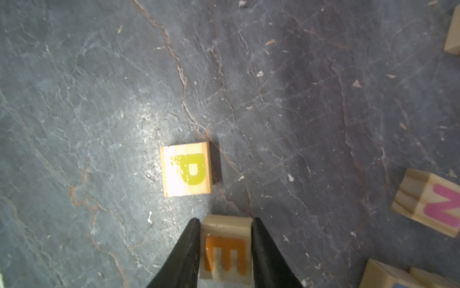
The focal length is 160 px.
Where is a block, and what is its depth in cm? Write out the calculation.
Pixel: (186, 160)
Edge pixels: (184, 144), (188, 194)
Size in pixels = sqrt((188 - 184)^2 + (194 - 144)^2) = 50 px
Real size ≈ 2.9 cm
Distance = focal length * real size / size in pixels = 160 * 2.9 / 50 = 9.3 cm
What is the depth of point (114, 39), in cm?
11.3
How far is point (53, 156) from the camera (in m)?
0.115
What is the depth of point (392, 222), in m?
0.114
